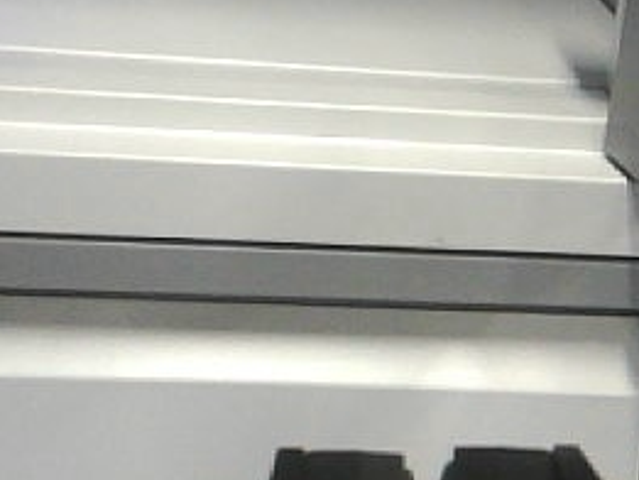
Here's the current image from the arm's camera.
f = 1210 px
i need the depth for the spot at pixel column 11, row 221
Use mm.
351 mm
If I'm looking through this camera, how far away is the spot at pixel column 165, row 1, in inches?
19.5 in
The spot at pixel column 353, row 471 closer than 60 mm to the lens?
No
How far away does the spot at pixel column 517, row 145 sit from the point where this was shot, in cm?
36.6 cm
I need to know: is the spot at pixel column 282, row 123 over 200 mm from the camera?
Yes
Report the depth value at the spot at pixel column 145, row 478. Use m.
0.383 m
